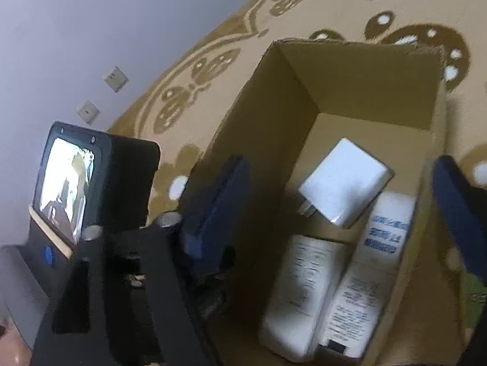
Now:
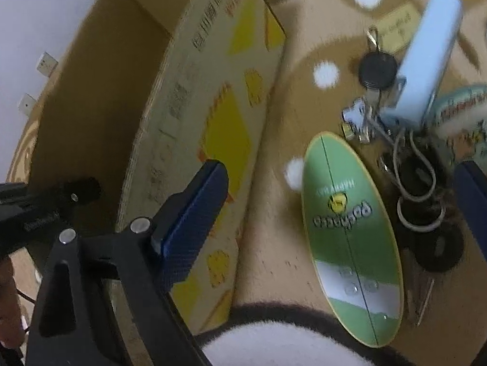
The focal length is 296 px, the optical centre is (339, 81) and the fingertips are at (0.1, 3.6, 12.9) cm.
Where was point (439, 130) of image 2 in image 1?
out of view
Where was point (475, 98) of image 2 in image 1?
out of view
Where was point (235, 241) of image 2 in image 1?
[394, 315]
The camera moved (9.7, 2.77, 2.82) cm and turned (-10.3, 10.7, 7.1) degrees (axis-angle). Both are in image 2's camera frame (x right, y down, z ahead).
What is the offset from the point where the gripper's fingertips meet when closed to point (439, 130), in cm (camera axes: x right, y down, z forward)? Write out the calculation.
Match in image 1: out of view, so can't triangulate
Depth by eye ≈ 16.7 cm
Right of the camera ≈ 5.9 cm
Down from the camera ≈ 2.9 cm
Offset = (right, down, depth) − fingertips = (5.9, 2.9, 16.7) − (0.1, 3.6, 12.9) = (5.8, -0.7, 3.8) cm
Between the fingers? no
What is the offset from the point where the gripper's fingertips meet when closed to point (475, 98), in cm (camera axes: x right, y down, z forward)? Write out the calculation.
Match in image 1: out of view, so can't triangulate
Depth by eye ≈ 16.7 cm
Right of the camera ≈ 8.3 cm
Down from the camera ≈ 1.0 cm
Offset = (right, down, depth) − fingertips = (8.3, 1.0, 16.7) − (0.1, 3.6, 12.9) = (8.2, -2.6, 3.8) cm
Between the fingers? no
